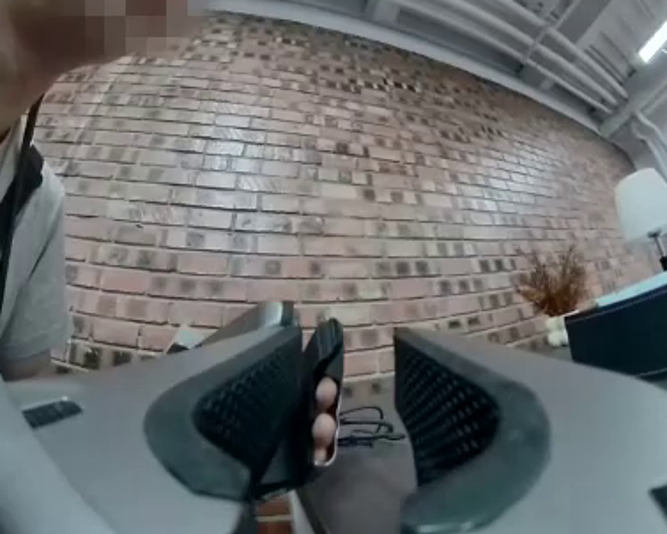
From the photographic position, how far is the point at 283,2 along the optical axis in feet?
3.82

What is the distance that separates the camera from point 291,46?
920 mm

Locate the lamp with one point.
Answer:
[650,204]

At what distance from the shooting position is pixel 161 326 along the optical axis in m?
0.53

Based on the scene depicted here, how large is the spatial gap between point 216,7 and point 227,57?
1.688 feet

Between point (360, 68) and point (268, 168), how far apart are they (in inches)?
29.79

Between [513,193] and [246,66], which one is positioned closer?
[246,66]

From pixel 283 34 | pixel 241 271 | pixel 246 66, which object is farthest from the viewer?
pixel 283 34

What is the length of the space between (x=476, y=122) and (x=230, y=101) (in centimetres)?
117.0

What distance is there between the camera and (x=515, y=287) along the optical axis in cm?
83.6

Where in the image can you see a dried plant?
[551, 278]

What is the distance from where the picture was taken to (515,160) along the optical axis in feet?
3.65

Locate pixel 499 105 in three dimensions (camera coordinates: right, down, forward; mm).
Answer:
(1061, -970, 1295)

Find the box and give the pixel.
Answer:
(664,315)

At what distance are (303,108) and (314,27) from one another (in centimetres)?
70.5

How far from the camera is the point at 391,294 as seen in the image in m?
0.70

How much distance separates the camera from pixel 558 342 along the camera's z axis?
591 mm

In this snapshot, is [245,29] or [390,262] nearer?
[390,262]

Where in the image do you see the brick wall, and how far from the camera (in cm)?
[360, 177], 78.8 cm

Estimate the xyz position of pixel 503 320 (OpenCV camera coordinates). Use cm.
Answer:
(53.0, 19.2, 77.7)

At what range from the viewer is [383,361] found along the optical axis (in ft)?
2.11
